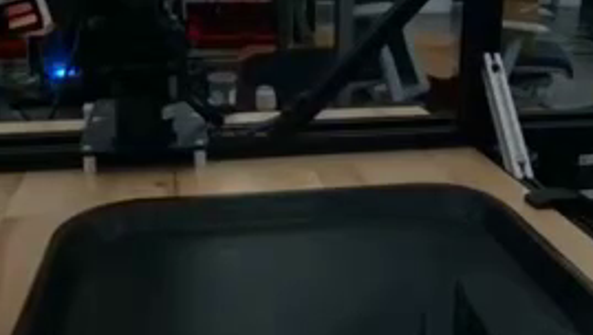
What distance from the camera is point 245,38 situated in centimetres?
315.3

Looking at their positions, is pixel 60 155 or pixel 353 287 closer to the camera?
pixel 353 287

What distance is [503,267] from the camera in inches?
20.47

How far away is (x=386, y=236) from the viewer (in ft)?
1.885

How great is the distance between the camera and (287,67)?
2.664 m

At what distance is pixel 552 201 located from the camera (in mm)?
627

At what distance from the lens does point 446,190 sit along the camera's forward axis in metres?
0.609

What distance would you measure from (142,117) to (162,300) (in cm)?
30.2

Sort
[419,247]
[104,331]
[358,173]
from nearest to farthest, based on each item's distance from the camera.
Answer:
[104,331], [419,247], [358,173]

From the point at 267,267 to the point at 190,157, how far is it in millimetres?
255

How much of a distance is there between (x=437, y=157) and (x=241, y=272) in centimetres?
32.0

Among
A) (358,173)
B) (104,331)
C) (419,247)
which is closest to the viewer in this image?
(104,331)

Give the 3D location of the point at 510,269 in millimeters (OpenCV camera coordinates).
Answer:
(159, 76, 514)

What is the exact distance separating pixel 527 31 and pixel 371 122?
6.404ft

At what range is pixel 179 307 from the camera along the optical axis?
1.572 ft

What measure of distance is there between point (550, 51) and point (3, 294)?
104.42 inches

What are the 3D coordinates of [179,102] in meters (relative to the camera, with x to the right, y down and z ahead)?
(-0.118, -0.067, 0.761)

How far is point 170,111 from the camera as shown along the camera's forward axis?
0.756m

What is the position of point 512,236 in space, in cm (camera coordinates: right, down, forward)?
(16.8, 5.4, 53.8)

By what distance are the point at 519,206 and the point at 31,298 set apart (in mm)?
406

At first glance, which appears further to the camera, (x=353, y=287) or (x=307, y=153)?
(x=307, y=153)

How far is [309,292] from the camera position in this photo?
1.623 feet
